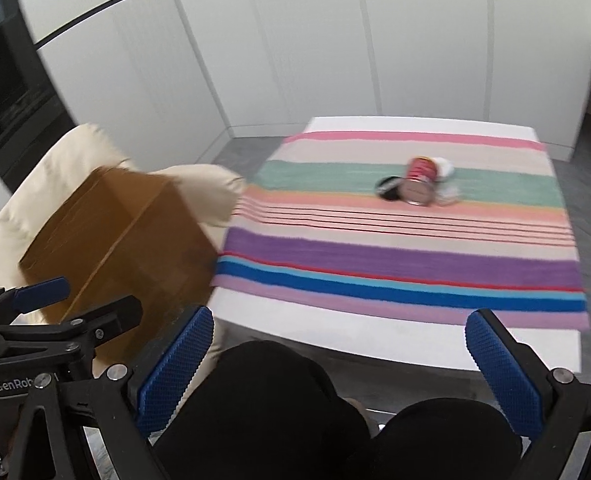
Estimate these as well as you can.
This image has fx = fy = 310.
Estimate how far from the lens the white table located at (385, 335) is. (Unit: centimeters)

36.3

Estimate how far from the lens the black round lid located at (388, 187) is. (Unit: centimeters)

49.5

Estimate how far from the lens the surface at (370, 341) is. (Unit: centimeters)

36.4

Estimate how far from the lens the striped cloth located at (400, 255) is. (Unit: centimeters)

42.7

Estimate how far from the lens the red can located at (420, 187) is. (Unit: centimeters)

44.3

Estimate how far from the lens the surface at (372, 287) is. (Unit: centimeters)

41.0

